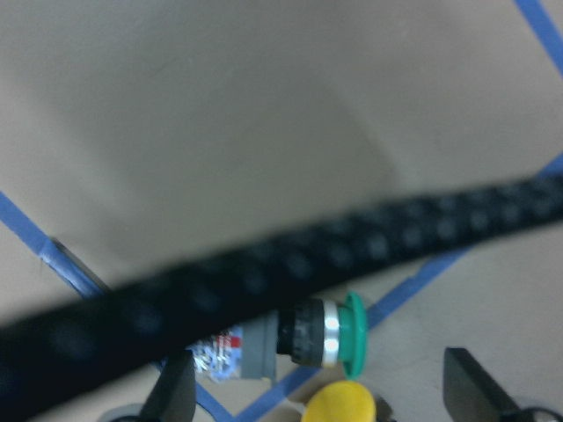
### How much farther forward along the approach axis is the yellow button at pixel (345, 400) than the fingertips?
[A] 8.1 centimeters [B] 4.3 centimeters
[B] 4.3 centimeters

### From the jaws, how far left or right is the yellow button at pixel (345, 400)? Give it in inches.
Right: 0.7 inches.

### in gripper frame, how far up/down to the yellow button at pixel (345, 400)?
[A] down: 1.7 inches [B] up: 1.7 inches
[A] down: 1.7 inches

